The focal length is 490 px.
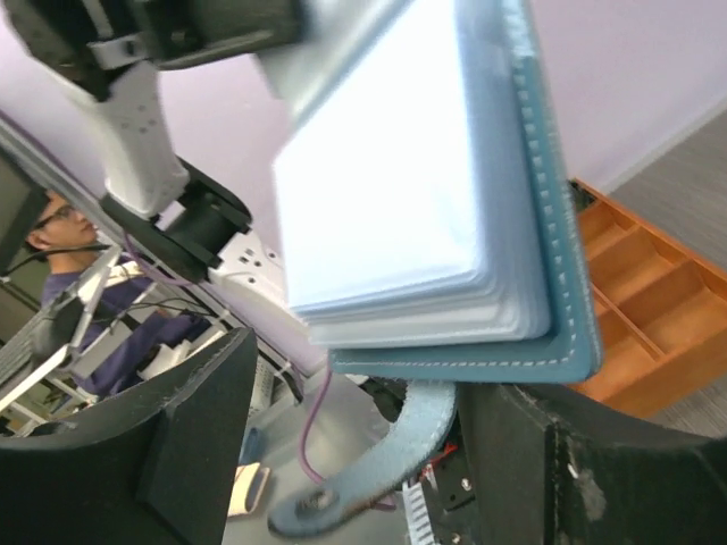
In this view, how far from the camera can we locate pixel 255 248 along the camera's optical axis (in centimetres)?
50.0

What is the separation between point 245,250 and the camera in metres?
0.497

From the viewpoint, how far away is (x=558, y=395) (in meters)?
0.091

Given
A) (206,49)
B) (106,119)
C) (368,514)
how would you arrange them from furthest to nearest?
(368,514) > (106,119) > (206,49)

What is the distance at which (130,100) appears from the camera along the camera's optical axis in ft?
1.140

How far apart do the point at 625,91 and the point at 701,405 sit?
19.61 inches

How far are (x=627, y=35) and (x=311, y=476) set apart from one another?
75.7cm

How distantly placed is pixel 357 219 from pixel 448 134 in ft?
0.120

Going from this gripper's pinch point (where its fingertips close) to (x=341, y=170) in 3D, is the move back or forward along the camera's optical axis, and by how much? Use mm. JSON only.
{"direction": "back", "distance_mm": 23}

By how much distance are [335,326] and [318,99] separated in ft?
0.214

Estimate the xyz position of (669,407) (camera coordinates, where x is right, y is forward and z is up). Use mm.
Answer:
(268, 426, -118)

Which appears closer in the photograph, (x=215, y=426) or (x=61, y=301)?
(x=215, y=426)

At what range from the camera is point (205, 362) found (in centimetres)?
11.0

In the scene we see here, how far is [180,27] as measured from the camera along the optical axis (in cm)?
17.5

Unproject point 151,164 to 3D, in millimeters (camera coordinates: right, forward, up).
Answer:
(-181, 419, 93)

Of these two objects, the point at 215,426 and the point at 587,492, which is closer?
the point at 587,492

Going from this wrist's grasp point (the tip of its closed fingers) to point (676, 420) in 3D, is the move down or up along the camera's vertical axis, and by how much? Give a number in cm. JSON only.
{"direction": "down", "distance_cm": 10.6}

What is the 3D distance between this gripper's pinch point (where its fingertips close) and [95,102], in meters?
0.282

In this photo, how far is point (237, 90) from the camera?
0.675 metres

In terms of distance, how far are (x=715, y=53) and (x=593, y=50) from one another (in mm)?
182

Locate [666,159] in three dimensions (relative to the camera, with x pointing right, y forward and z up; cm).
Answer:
(40.5, 65.6, 15.1)

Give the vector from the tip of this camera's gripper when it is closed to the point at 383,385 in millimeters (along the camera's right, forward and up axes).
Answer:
(23, 332, -91)

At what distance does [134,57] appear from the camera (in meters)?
0.191

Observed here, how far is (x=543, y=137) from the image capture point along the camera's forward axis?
87mm

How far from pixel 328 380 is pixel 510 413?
0.749 m

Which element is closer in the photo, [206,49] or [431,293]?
[431,293]

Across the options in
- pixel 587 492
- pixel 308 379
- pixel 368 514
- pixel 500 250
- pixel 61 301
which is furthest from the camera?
pixel 308 379
